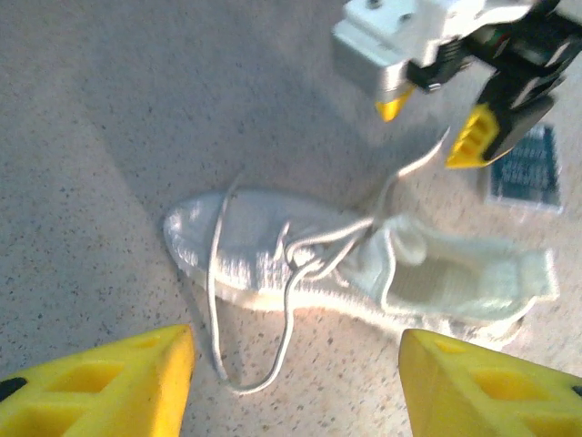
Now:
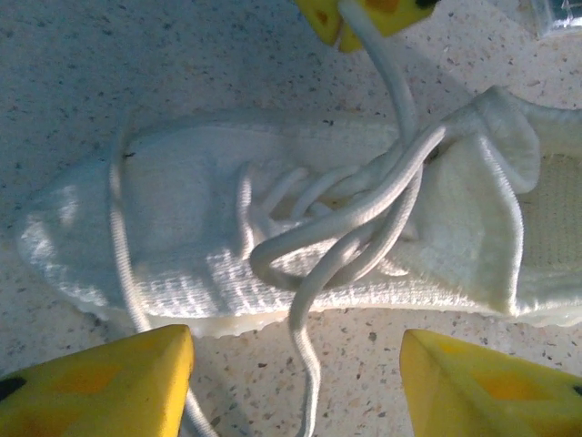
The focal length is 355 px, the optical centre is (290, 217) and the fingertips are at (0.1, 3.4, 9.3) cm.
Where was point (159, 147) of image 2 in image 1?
[250, 197]
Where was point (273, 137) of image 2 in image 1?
[309, 208]
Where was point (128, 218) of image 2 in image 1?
[223, 225]
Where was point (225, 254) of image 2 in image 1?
[266, 254]
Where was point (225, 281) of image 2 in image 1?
[261, 269]
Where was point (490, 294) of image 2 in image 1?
[375, 300]
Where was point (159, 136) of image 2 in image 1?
[251, 191]
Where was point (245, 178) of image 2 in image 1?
[287, 222]
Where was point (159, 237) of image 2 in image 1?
[234, 239]
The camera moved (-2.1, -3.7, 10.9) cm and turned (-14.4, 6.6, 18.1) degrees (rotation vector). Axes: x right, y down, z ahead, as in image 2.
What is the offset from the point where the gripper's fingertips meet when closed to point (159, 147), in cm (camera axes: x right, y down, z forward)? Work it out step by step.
Same point in image 1: (250, 197)
Lens distortion: small
Without the rotation = (250, 197) rotated by (14.4, -6.6, -18.1) degrees = (187, 126)
Parallax in x = 187 - 159 = 28 px
Pixels from centre = 187 - 290 = -103 px
Depth = (focal length * move right - pixels from centre * move ahead) / parallax = (355 * (-2.1) - (-103) * 10.9) / 28 = (-745.5 - (-1122.7)) / 28 = 377.2 / 28 = 13.5 cm
Right of the camera = (x - centre x) * depth / focal length = (159 - 290) * 13.5 / 355 = -5.0 cm
Down from the camera = (y - centre y) * depth / focal length = (147 - 217) * 13.5 / 355 = -2.7 cm
From the fingertips = (right, down, depth) - fingertips = (-5.0, -2.7, 13.5) - (0.1, 3.4, 9.3) = (-5.1, -6.1, 4.2) cm
Between the fingers? no
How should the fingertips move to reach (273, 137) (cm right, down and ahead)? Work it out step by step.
Same point in image 1: (309, 208)
Lens distortion: small
Without the rotation = (309, 208) rotated by (14.4, -6.6, -18.1) degrees = (250, 118)
Parallax in x = 250 - 273 = -23 px
Pixels from centre = 250 - 290 = -40 px
Depth = (focal length * move right - pixels from centre * move ahead) / parallax = (355 * (-2.1) - (-40) * 10.9) / (-23) = (-745.5 - (-436)) / (-23) = -309.5 / (-23) = 13.5 cm
Right of the camera = (x - centre x) * depth / focal length = (273 - 290) * 13.5 / 355 = -0.6 cm
Down from the camera = (y - centre y) * depth / focal length = (137 - 217) * 13.5 / 355 = -3.0 cm
From the fingertips = (right, down, depth) - fingertips = (-0.6, -3.0, 13.5) - (0.1, 3.4, 9.3) = (-0.7, -6.4, 4.2) cm
Between the fingers? no
